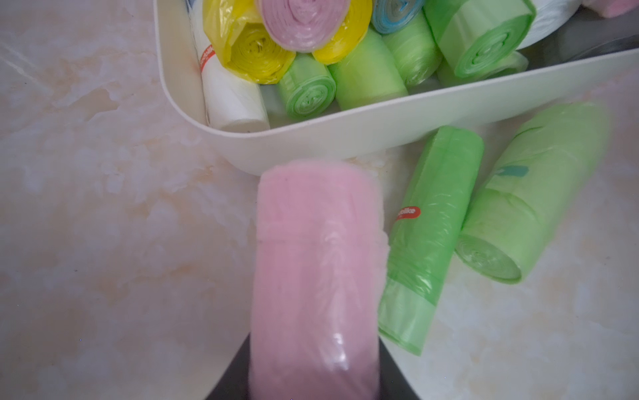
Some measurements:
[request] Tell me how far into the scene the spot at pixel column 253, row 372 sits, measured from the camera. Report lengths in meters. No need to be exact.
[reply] ~0.07 m
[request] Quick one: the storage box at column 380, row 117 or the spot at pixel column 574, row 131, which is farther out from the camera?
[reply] the spot at pixel column 574, row 131
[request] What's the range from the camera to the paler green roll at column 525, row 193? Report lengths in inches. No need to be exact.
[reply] ~6 in
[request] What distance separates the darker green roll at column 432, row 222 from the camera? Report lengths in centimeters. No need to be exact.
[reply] ~15 cm
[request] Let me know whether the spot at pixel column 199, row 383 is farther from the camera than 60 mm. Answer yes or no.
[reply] yes
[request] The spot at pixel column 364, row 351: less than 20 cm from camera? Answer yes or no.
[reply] yes
